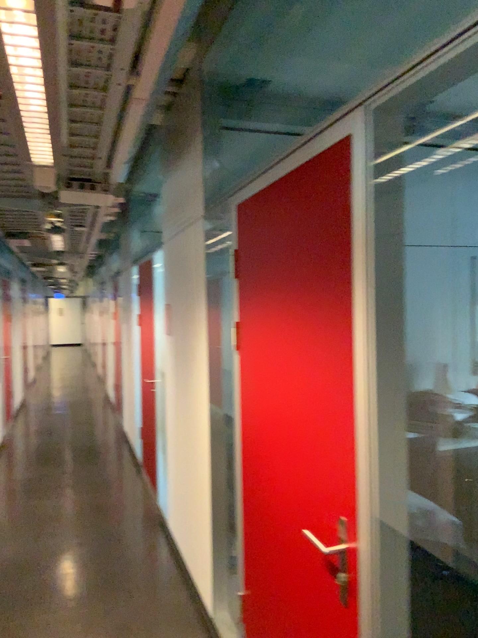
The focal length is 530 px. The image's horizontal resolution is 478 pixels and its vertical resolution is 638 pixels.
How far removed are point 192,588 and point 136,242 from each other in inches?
103

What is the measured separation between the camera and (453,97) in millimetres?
3350

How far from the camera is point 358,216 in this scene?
126 cm

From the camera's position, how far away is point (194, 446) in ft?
9.61

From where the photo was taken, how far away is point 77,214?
3.43m

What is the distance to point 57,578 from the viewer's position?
3.26 meters

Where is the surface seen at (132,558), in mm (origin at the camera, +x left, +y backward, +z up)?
(698, -3492, -1619)

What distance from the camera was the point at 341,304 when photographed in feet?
4.37

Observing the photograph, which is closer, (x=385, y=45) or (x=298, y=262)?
(x=298, y=262)

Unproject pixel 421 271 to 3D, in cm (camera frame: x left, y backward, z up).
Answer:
(-154, -448, 34)

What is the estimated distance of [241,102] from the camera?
279cm

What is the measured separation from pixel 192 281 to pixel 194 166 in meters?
0.60

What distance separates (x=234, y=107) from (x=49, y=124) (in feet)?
4.51

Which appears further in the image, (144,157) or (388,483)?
(144,157)

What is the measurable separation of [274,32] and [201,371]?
5.95 ft

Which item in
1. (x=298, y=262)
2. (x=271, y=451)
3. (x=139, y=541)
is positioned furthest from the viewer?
(x=139, y=541)

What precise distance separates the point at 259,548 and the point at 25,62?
1.74m

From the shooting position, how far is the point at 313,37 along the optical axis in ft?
9.31

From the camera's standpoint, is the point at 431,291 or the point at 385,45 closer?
the point at 385,45

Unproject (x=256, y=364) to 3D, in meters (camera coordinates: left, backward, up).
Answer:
(-0.07, -1.93, -0.19)

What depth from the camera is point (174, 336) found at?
3.05 metres

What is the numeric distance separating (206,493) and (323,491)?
4.76 ft

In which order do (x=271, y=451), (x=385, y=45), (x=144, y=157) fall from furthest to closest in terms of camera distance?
(x=144, y=157) > (x=385, y=45) > (x=271, y=451)
